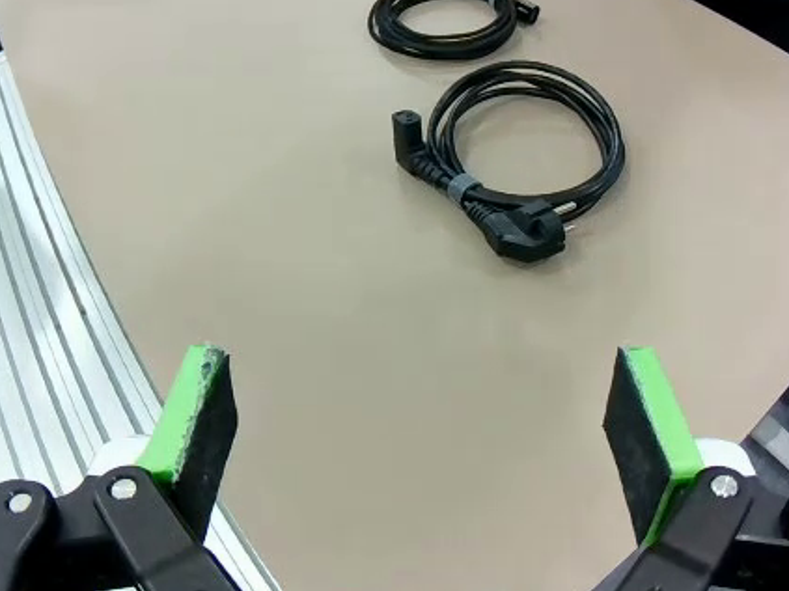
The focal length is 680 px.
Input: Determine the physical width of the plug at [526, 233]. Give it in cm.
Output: 3.3
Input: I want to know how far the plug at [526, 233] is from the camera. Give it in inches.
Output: 16.2
